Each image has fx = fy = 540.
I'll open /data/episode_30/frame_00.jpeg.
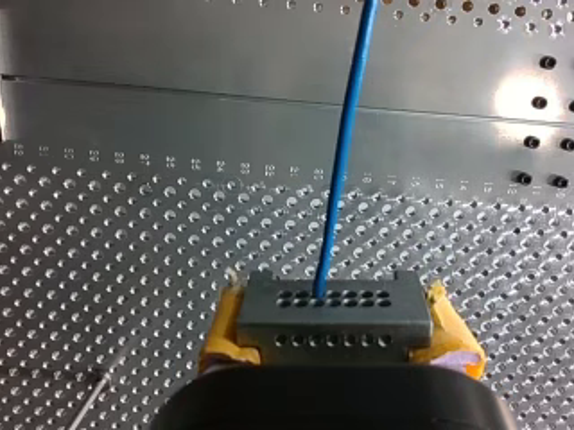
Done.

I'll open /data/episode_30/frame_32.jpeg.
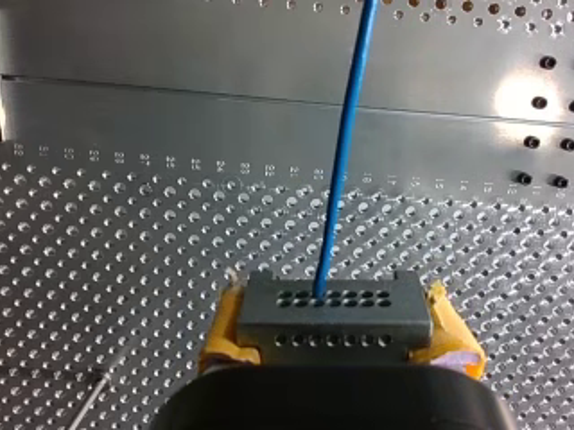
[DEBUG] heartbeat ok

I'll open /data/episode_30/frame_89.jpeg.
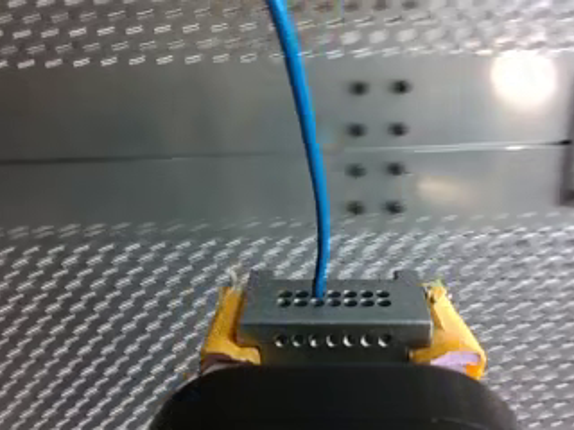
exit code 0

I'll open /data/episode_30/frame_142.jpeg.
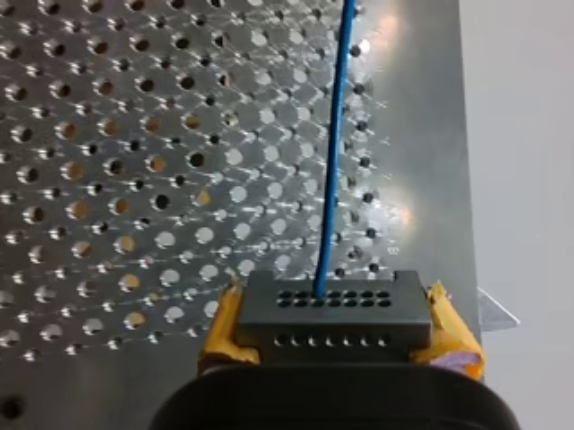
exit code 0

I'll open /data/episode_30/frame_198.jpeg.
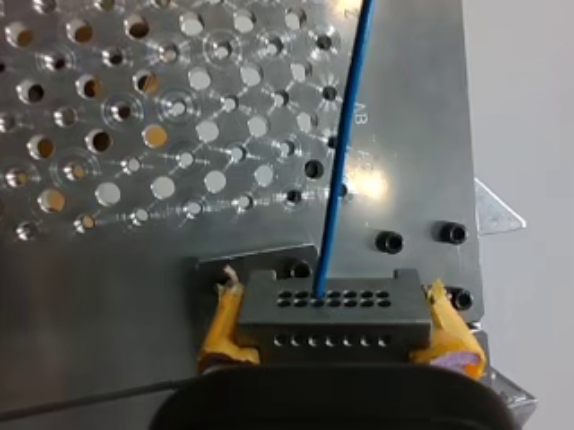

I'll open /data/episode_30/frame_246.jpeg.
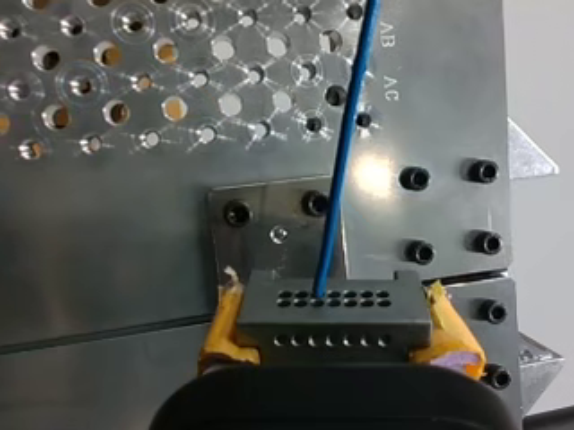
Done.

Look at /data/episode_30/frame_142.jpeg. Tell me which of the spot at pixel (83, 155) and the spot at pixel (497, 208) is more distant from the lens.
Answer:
spot at pixel (497, 208)
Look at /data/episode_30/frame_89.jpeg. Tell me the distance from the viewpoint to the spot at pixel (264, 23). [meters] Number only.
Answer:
0.386
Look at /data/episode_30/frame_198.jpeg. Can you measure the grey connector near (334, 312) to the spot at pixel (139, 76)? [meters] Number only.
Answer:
0.137
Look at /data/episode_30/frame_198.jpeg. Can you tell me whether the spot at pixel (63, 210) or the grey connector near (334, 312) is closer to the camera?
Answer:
grey connector near (334, 312)
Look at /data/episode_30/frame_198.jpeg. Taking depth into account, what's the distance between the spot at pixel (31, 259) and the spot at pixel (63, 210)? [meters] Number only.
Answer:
0.022
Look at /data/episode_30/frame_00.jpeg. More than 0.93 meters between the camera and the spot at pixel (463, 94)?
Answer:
No.
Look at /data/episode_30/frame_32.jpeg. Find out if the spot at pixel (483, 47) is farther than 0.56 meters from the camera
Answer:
No.
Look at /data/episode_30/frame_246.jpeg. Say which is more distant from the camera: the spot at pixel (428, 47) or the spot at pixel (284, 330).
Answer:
spot at pixel (428, 47)
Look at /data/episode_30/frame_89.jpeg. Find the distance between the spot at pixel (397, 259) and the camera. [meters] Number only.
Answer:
0.431
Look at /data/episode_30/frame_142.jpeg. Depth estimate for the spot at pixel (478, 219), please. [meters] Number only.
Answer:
0.326
